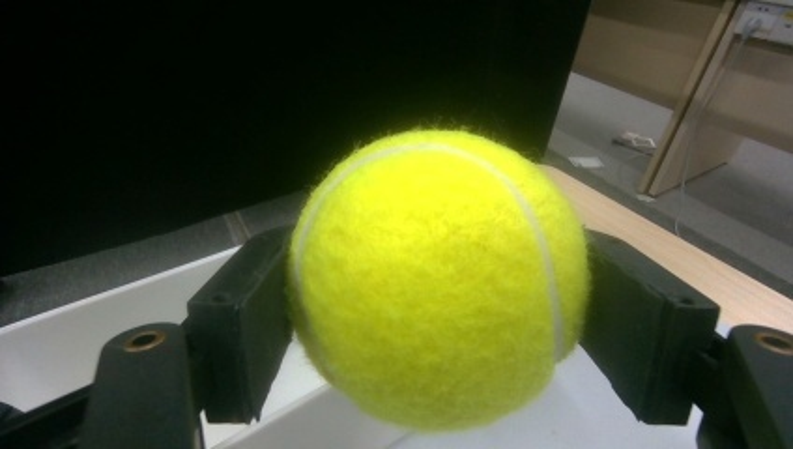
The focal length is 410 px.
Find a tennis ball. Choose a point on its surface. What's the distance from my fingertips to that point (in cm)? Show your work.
Where the fingertips would meet: at (428, 247), depth: about 11.2 cm
Tennis ball: at (438, 274), depth: about 6.1 cm
Ahead = object depth - fingertip depth = 6.1 - 11.2 = -5.1 cm
Right of the fingertips: about -0.2 cm
Down from the fingertips: about 0.1 cm
Straight-line distance = sqrt(ahead^2 + right^2 + down^2) = sqrt((-5.1)^2 + (-0.2)^2 + 0.1^2) = 5.1 cm
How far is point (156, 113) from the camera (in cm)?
96.1
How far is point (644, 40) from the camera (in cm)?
143.0
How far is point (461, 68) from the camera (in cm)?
124.2
